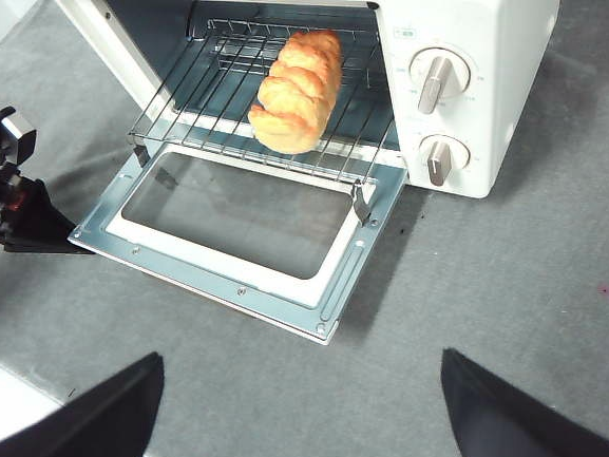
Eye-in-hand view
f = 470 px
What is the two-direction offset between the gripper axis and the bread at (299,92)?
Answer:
left: 0.1 in / up: 2.1 in
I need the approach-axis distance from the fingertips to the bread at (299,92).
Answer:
10.8 in
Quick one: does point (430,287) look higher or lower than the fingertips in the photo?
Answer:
higher
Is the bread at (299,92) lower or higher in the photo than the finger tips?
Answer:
higher
